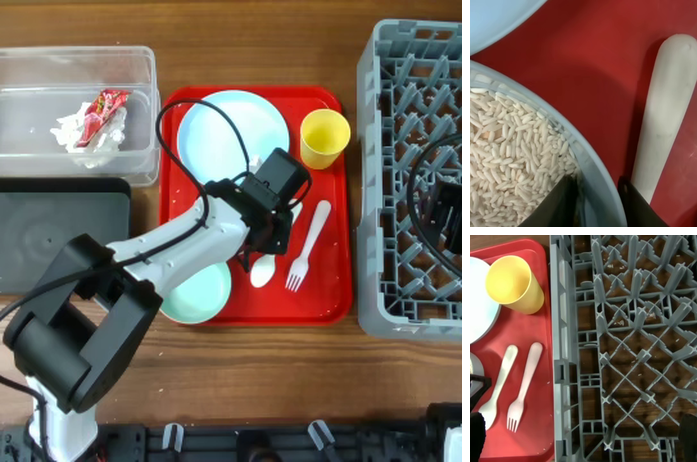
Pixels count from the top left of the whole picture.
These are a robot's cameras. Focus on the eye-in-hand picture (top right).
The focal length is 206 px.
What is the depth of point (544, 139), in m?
0.086
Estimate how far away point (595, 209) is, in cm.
8.6
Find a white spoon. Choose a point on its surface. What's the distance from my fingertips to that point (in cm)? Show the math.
Where the fingertips would meet: pixel (595, 186), depth ≈ 9.5 cm
White spoon: pixel (668, 113), depth ≈ 9.9 cm
Forward = object depth − fingertip depth = 9.9 − 9.5 = 0.4 cm
Right of the fingertips ≈ 3.5 cm
Down from the fingertips ≈ -3.4 cm
Total distance = √(forward² + right² + down²) = √(0.4² + 3.5² + (-3.4)²) = 4.9 cm
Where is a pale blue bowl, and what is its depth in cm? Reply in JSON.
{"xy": [603, 188], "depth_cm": 7.3}
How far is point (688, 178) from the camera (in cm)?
11.2
